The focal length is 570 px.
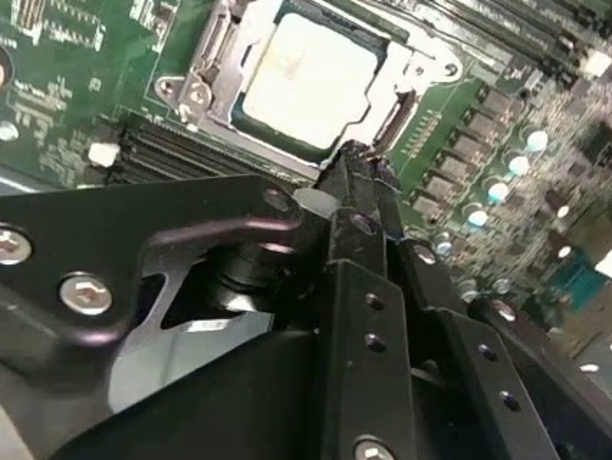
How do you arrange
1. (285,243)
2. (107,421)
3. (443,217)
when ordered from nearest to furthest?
(107,421), (285,243), (443,217)

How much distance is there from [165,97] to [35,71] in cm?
5.0

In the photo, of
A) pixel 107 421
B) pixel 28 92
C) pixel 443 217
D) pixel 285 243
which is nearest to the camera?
pixel 107 421

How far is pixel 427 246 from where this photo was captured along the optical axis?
130mm

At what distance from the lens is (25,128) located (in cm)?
23.0

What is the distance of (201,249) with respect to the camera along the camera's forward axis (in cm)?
9.6

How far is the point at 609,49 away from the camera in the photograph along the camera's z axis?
0.631 ft

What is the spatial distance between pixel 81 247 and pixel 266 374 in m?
0.03

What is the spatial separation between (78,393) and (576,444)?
0.260 ft

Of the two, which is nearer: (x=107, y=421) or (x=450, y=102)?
(x=107, y=421)

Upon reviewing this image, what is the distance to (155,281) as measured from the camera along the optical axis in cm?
9.5

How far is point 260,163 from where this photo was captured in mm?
238

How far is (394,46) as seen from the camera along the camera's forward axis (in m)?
0.20

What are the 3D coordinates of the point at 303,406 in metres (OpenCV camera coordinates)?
(0.000, 0.023, 0.075)

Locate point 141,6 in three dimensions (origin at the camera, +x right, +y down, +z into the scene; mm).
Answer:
(-59, -80, 203)

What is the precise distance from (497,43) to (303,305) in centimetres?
14.8

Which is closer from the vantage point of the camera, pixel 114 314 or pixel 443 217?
pixel 114 314

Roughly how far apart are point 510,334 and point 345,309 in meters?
0.04

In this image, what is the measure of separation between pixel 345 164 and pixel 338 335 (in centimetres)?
7.7

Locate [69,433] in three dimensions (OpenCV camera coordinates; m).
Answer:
(-0.027, 0.023, 0.065)

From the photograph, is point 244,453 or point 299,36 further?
point 299,36

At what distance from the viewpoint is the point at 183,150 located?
232 millimetres

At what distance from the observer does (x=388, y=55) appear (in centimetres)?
20.4
